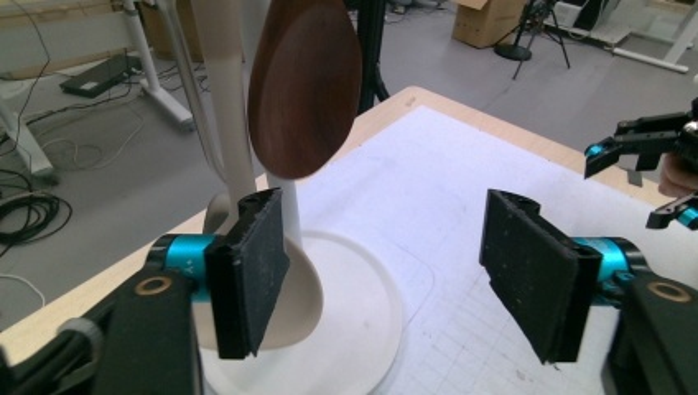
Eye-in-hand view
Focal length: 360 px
### Depth estimate for the cream spoon seen at x=300, y=288, please.
[1] 390 millimeters [2] 125 millimeters [3] 691 millimeters [4] 221 millimeters
[4]

### Need depth of the spot at pixel x=585, y=193 from the camera.
[1] 548 millimeters [2] 329 millimeters
[1]

### I need to know which of the spot at pixel x=542, y=86 and the spot at pixel x=65, y=236 is farther from the camera.
[1] the spot at pixel x=542, y=86 [2] the spot at pixel x=65, y=236
[1]

### Which is further off, the spot at pixel x=377, y=277 or the spot at pixel x=669, y=99?
[1] the spot at pixel x=669, y=99 [2] the spot at pixel x=377, y=277
[1]

